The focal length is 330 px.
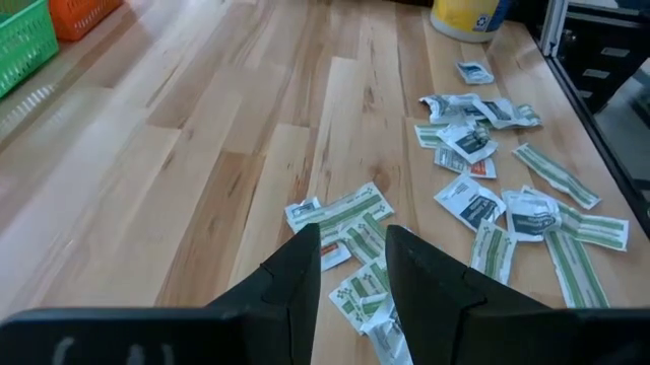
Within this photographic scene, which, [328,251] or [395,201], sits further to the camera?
[395,201]

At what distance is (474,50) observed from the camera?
0.480m

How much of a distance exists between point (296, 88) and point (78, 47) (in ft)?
0.858

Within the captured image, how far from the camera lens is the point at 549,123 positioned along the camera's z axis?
0.389 meters

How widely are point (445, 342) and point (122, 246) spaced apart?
0.246 metres

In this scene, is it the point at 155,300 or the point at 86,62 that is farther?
the point at 86,62

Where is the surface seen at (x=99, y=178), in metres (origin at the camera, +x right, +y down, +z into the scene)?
(-0.192, -0.005, 0.274)

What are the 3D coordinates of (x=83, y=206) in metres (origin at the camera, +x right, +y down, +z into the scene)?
(-0.192, 0.017, 0.256)

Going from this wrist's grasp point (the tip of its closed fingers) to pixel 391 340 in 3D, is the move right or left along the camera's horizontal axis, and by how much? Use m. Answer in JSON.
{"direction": "right", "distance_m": 0.031}

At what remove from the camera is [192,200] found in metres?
0.271

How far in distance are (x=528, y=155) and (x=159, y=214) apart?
1.185 ft

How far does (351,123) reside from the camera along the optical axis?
1.152ft

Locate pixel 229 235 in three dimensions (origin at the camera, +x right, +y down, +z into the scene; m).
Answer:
(-0.076, 0.039, 0.255)

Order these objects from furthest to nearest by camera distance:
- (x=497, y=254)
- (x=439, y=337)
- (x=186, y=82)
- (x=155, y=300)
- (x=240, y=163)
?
1. (x=186, y=82)
2. (x=240, y=163)
3. (x=497, y=254)
4. (x=155, y=300)
5. (x=439, y=337)

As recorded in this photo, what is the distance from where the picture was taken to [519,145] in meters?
0.357

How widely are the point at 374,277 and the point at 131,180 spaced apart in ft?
0.706

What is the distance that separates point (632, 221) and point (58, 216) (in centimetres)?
49.5

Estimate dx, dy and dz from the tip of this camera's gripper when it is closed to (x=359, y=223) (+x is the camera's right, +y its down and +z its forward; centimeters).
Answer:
(1.6, 1.2, 16.1)

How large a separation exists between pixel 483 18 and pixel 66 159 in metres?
0.526

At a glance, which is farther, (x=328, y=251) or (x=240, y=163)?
(x=240, y=163)

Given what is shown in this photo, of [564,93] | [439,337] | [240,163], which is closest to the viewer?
[439,337]

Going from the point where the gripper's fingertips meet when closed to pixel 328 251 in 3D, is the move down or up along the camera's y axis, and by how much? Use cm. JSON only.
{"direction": "down", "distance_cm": 3.2}

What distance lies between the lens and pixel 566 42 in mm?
571

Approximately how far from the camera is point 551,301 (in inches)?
9.77

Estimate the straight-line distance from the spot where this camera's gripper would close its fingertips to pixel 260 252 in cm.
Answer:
15.5

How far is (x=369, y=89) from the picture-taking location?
393mm

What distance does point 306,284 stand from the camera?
0.075 meters
